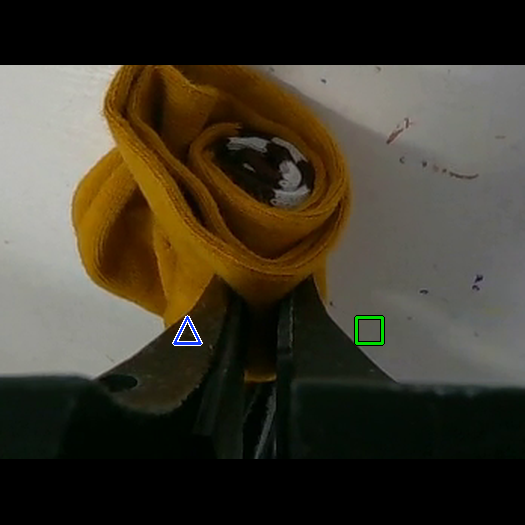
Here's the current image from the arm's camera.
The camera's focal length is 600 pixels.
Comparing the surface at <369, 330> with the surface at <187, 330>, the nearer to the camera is the surface at <187, 330>.
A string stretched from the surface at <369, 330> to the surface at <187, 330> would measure 107mm.
